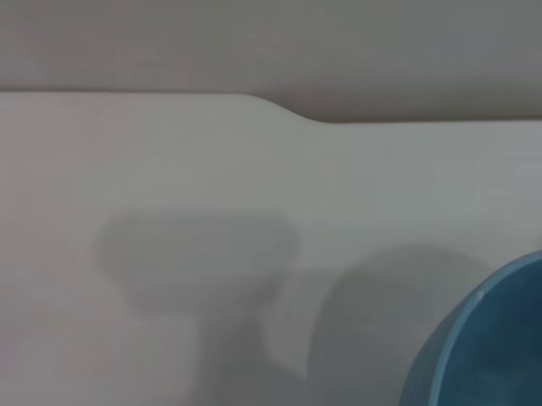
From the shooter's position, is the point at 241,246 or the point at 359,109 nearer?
the point at 241,246

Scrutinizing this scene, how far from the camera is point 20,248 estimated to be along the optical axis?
9.97 inches

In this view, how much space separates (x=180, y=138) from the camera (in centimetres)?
30.2

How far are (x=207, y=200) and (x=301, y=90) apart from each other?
0.333ft

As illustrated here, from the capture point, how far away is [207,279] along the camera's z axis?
264mm

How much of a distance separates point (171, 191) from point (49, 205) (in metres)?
0.062

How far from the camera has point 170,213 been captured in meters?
0.278

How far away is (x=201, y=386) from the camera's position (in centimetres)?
23.8

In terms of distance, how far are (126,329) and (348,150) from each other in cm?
16.9

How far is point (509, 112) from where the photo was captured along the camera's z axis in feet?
1.287

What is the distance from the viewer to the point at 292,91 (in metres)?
0.332

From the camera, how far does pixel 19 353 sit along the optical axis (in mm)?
230

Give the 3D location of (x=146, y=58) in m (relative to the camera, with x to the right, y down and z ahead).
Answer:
(-0.066, -0.082, 0.288)

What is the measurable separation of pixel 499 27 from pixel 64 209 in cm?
26.7

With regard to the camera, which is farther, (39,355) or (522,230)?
(522,230)

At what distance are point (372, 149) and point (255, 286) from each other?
12.3 cm

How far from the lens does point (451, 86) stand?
353 millimetres

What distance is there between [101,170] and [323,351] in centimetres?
15.2

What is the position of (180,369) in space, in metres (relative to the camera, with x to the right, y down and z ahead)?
(-0.039, 0.076, 0.240)

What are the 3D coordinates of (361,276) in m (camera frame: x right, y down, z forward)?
(0.052, 0.039, 0.283)

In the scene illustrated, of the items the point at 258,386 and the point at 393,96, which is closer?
the point at 258,386
